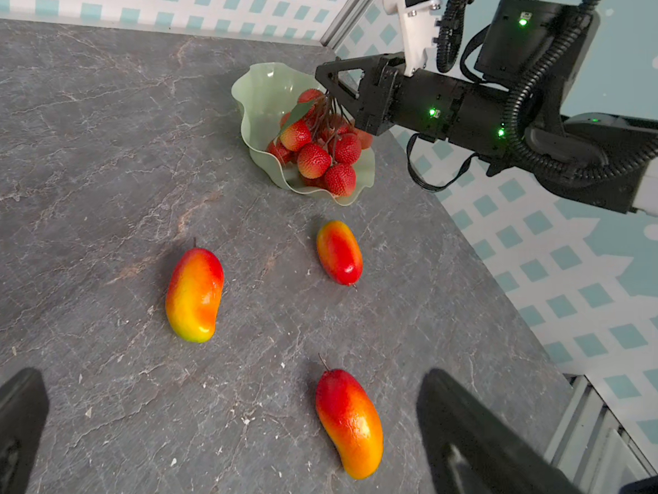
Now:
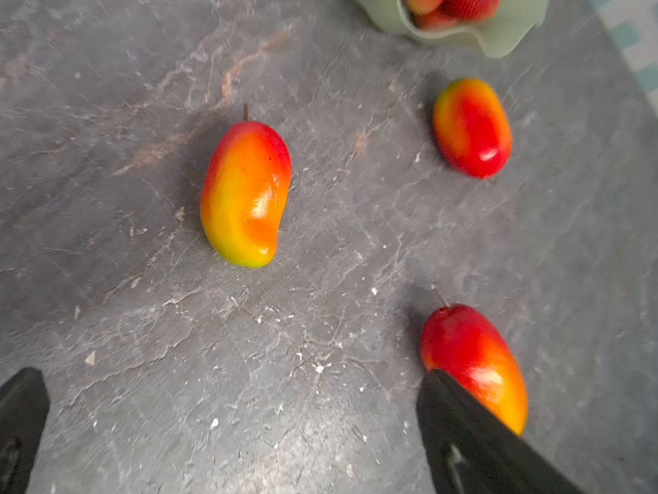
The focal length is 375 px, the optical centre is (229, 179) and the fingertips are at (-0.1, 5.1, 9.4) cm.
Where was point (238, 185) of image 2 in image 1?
[191, 287]
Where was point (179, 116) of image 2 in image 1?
[151, 245]
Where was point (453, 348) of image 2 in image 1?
[333, 400]
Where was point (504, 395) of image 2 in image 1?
[370, 437]
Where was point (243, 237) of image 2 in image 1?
[194, 320]
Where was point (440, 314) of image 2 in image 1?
[324, 376]
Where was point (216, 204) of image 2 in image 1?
[177, 299]
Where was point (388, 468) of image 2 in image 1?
out of view
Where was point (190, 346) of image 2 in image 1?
[157, 404]
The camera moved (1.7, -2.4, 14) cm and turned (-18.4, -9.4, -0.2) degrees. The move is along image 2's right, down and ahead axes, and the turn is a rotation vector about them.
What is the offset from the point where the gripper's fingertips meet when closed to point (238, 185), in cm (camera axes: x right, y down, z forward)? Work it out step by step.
Same point in image 1: (191, 287)
Lens distortion: small, but non-square pixels can throw off triangulation
Depth ≈ 20.5 cm
Right of the camera = (x − centre x) × depth / focal length = (238 − 229) × 20.5 / 375 = 0.5 cm
Down from the camera = (y − centre y) × depth / focal length = (185 − 179) × 20.5 / 375 = 0.3 cm
Offset = (right, down, depth) − fingertips = (0.5, 0.3, 20.5) − (-0.1, 5.1, 9.4) = (0.6, -4.8, 11.1) cm
Between the fingers? no
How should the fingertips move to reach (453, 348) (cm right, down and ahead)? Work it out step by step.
Same point in image 1: (333, 400)
Lens distortion: small, but non-square pixels can throw off triangulation
Depth ≈ 23.0 cm
Right of the camera ≈ 13.7 cm
Down from the camera ≈ 9.7 cm
Offset = (right, down, depth) − fingertips = (13.7, 9.7, 23.0) − (-0.1, 5.1, 9.4) = (13.8, 4.6, 13.6) cm
Between the fingers? no
